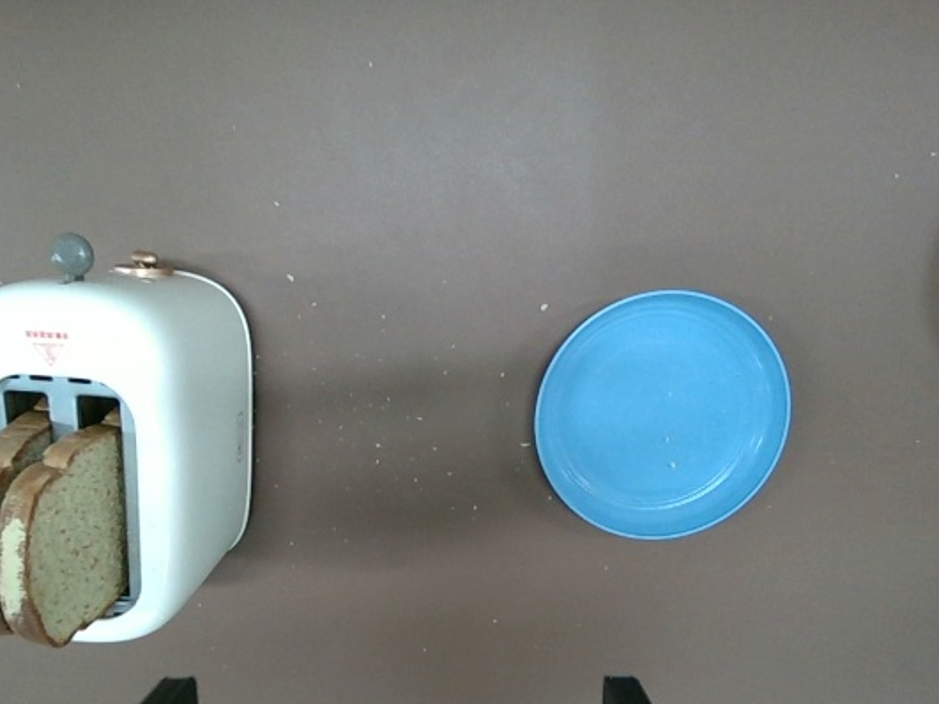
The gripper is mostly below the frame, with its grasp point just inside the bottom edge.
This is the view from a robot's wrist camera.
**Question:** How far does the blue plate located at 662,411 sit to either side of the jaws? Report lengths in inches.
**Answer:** My estimate is 7.2in to the right.

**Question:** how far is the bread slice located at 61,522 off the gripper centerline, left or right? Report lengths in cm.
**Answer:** 19.3cm to the left to line up with the bread slice located at 61,522.

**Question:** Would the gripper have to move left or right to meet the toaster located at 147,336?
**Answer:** Going by the photo, left.

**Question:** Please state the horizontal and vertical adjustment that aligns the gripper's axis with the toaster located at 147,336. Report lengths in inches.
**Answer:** To line the gripper up with the toaster located at 147,336 in its own frame, it should move 6.2in to the left and 3.8in up.

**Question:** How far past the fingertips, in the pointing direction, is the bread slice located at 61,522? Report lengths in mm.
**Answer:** Roughly 195mm.

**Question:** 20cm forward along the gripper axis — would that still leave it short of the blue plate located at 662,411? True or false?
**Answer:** true

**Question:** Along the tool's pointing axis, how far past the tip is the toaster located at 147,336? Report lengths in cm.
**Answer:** 23.0cm from the fingertips.

